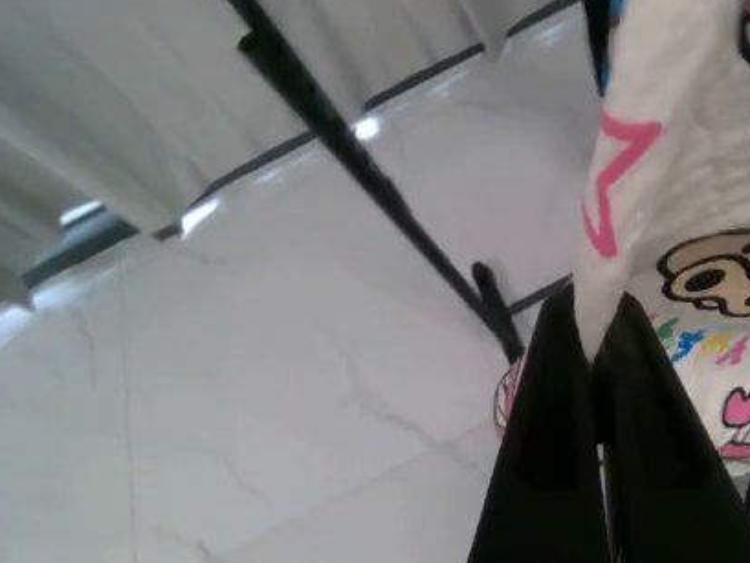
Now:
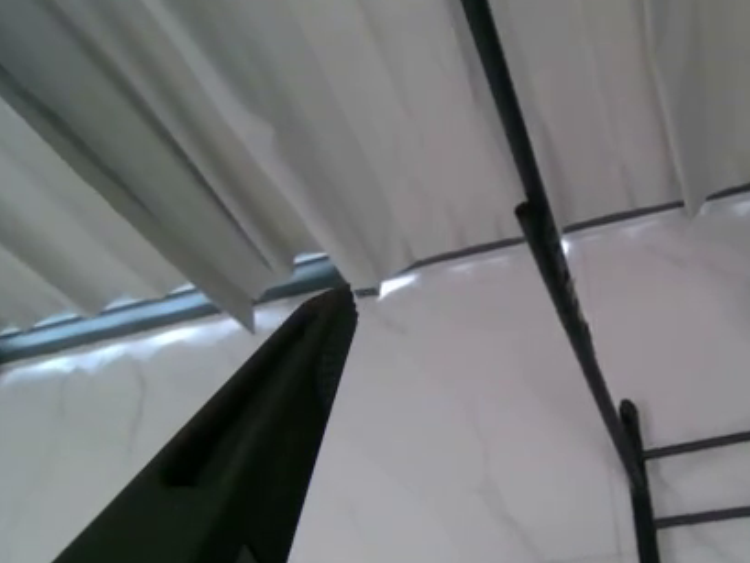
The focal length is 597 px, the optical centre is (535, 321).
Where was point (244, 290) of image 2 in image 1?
[8, 268]
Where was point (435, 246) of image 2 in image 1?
[227, 159]
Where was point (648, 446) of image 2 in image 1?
[509, 302]
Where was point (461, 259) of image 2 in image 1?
[264, 167]
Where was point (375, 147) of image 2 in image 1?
[100, 52]
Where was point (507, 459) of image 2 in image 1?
[371, 359]
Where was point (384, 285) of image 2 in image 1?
[184, 219]
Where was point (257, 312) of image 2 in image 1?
[41, 292]
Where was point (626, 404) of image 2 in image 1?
[477, 267]
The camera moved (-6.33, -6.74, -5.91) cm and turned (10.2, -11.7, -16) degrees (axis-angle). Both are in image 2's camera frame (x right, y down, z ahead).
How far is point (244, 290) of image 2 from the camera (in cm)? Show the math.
Same point in image 1: (8, 268)
Lens distortion: too large to triangulate
Depth ≈ 177.4 cm
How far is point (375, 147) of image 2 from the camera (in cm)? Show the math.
Same point in image 1: (100, 52)
Lens distortion: too large to triangulate
Depth ≈ 148.9 cm
